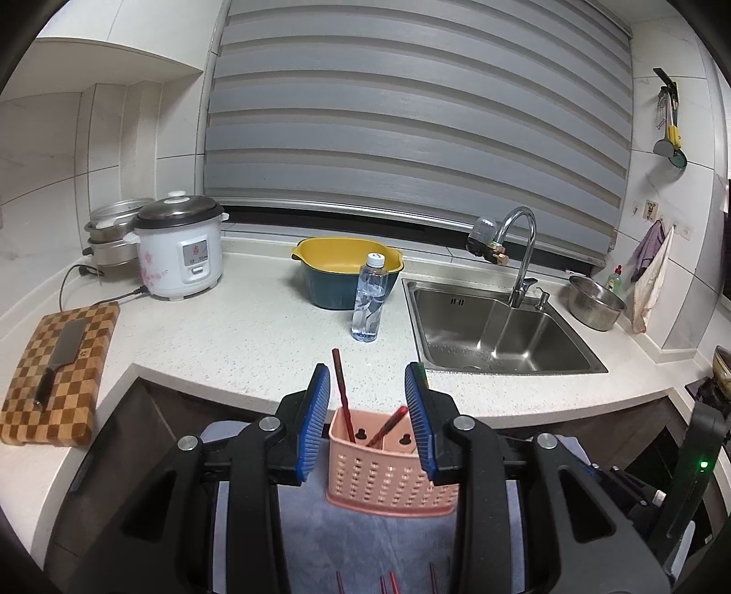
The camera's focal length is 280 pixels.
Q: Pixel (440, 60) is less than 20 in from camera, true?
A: no
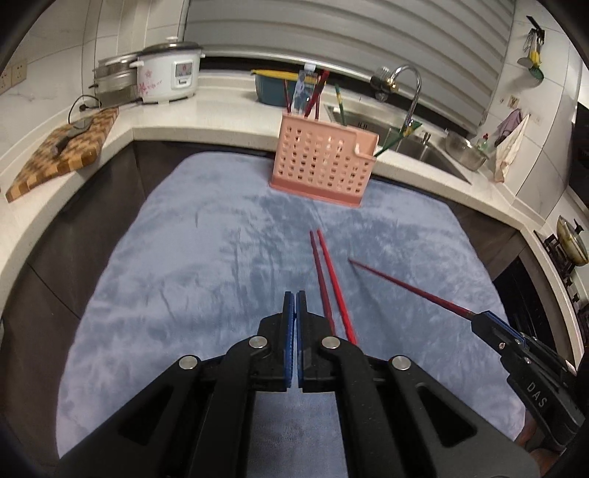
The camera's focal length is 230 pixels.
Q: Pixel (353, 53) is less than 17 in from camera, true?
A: no
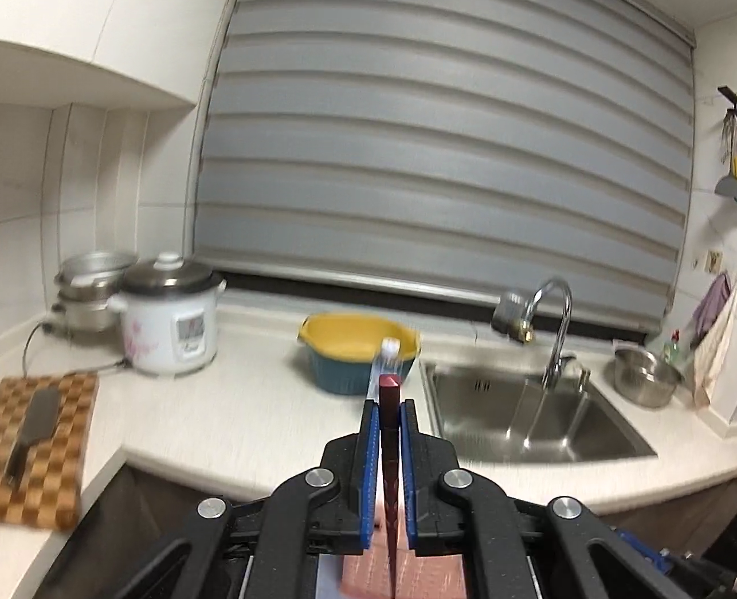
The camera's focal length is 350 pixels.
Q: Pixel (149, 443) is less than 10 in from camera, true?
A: no
